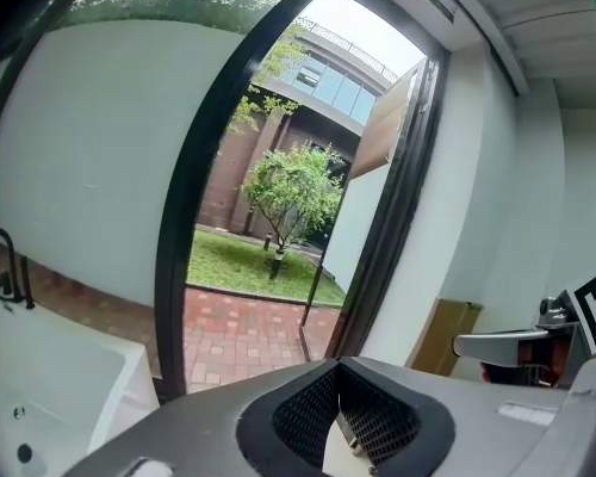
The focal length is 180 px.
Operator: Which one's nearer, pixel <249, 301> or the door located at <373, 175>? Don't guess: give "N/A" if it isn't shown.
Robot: The door located at <373, 175>
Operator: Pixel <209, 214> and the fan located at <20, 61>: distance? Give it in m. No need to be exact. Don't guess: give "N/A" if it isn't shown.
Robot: N/A
